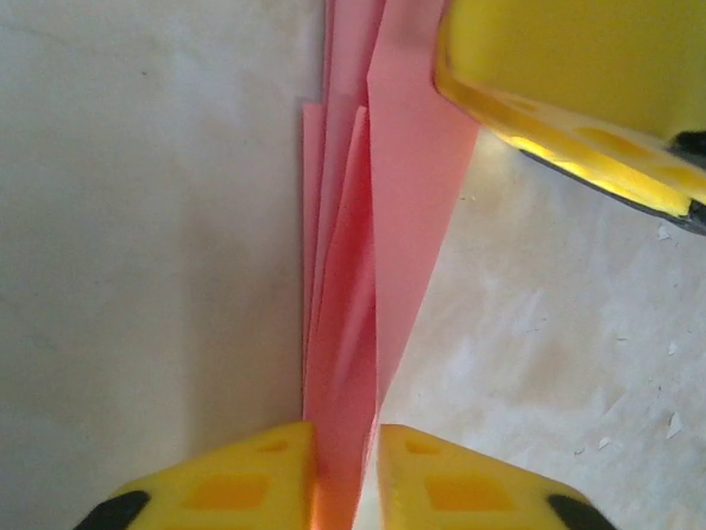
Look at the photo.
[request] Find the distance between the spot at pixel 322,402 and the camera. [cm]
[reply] around 9.3 cm
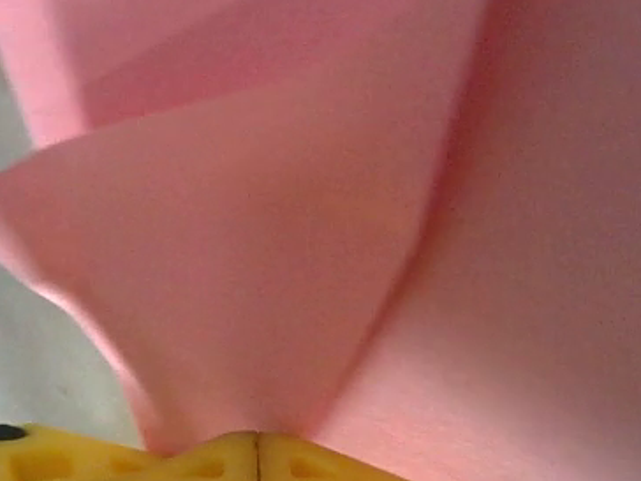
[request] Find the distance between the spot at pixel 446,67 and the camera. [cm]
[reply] around 6.8 cm
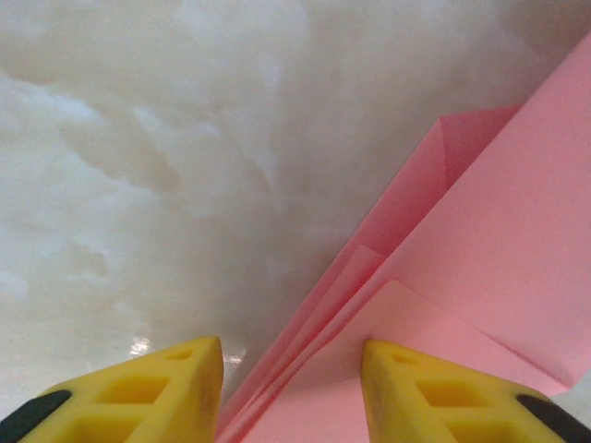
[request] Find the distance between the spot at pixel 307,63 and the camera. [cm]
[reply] around 9.1 cm
